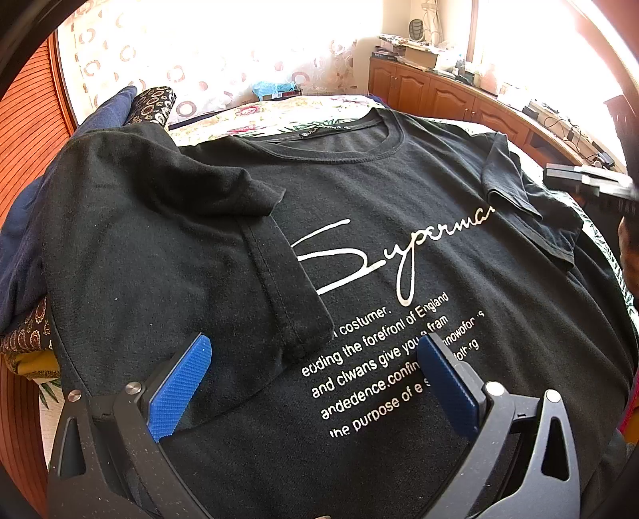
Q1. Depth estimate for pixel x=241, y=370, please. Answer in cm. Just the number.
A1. 10.1

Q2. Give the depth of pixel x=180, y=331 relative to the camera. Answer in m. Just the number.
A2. 0.108

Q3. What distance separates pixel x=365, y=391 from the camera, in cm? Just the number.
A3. 9.6

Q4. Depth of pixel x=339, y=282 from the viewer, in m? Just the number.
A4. 0.131

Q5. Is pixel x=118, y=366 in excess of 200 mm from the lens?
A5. No.

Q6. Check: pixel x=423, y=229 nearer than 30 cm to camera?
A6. Yes.

